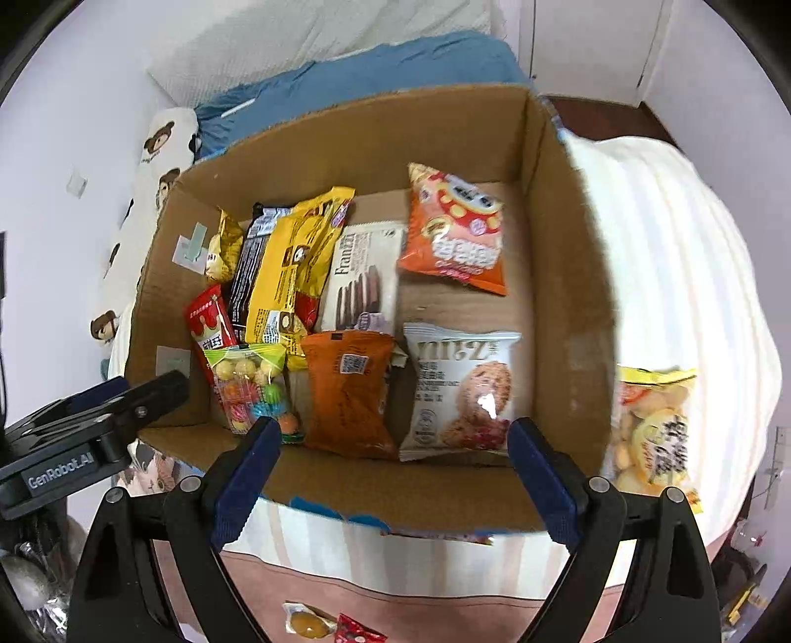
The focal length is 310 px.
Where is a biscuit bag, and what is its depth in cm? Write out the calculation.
Position in the image: (462, 409)
Edge pixels: (458, 451), (462, 331)
Size in the image = sqrt((462 - 458)**2 + (451 - 331)**2) = 120 px
Real size ~ 8.9 cm
Distance = focal length * real size / size in the image = 310 * 8.9 / 120 = 23.0 cm
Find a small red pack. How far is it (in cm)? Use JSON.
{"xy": [207, 315], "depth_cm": 26.1}
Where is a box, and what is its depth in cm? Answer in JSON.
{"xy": [493, 135], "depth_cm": 19.6}
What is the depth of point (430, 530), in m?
0.12
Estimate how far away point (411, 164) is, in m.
0.23
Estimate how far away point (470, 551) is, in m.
0.22
